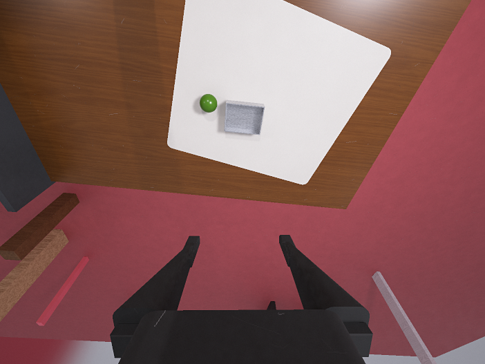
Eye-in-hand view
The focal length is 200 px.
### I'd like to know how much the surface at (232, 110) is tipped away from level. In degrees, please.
0°

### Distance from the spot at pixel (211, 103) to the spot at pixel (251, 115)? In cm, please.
10.3 cm

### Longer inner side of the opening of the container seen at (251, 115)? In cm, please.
8.3 cm

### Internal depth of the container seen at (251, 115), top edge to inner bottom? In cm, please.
2.5 cm

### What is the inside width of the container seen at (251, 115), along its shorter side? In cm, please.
6.2 cm

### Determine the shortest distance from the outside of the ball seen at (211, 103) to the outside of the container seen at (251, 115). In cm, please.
1.9 cm

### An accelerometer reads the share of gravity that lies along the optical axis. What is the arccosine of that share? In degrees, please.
36°

